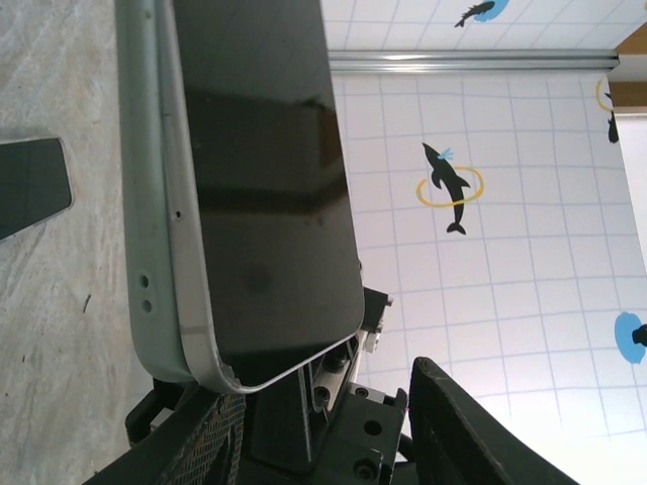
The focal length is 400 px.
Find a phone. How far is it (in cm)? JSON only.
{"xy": [34, 182], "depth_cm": 34.5}
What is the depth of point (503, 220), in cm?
75.6
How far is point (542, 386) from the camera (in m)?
0.709
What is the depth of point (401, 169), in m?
0.753
